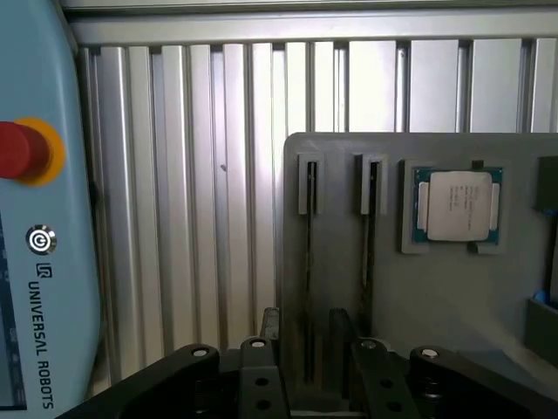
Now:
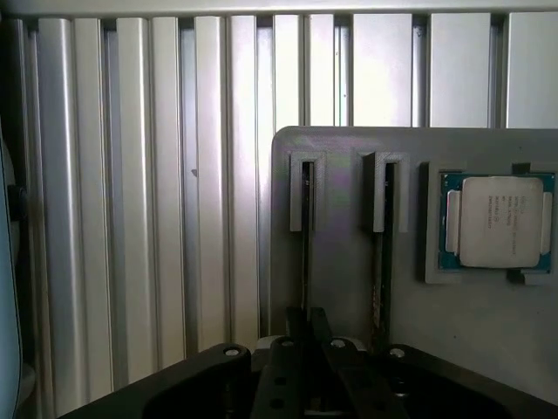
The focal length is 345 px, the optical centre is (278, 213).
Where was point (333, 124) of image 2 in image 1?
[333, 128]
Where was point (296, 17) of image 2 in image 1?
[304, 44]
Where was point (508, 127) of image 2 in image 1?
[471, 130]
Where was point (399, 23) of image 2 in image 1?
[386, 48]
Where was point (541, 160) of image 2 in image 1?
[495, 157]
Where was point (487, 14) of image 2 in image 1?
[456, 40]
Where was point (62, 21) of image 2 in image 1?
[119, 49]
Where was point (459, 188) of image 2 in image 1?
[428, 181]
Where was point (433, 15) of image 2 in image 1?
[413, 41]
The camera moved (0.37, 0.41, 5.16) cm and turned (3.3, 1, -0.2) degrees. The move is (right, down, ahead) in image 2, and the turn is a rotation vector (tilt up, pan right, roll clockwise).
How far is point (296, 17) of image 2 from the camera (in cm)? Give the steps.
Same point in image 1: (304, 44)
Lens distortion: small
Corrected for the turn = (304, 44) rotated by (-3.3, -1, 0.2) degrees = (298, 68)
Shift in y = 68 − 17 = 51 px
Pixels from centre = 68 − 213 = -145 px
Depth = (focal length × move down − pixels from centre × move ahead) / shift = (345 × 0.41 − (-145) × 5.16) / 51 = (141.45 − (-748.2)) / 51 = 889.65 / 51 = 17.4 cm
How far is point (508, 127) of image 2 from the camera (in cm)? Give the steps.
Same point in image 1: (471, 130)
Lens distortion: small
Corrected for the turn = (471, 130) rotated by (-3.3, -1, 0.2) degrees = (461, 152)
Shift in x = 461 − 508 = -47 px
Pixels from centre = 461 − 278 = 183 px
Depth = (focal length × move right − pixels from centre × move ahead) / shift = (345 × 0.37 − 183 × 5.16) / (-47) = (127.65 − 944.28) / (-47) = -816.63 / (-47) = 17.4 cm
